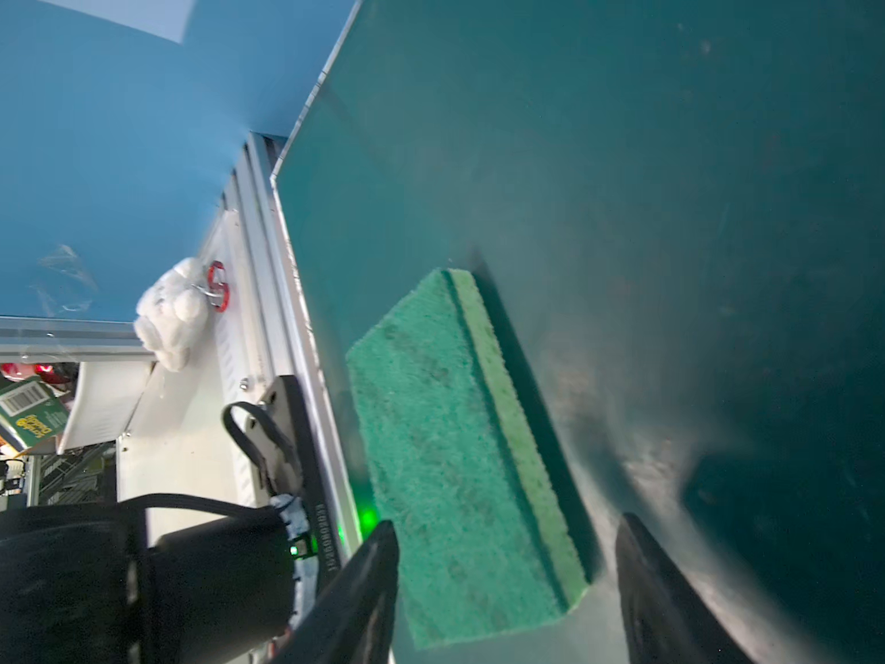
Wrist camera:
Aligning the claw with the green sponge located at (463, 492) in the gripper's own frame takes 0.5 inches left and 0.9 inches down.
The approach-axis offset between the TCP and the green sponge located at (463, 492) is 1.4 inches.
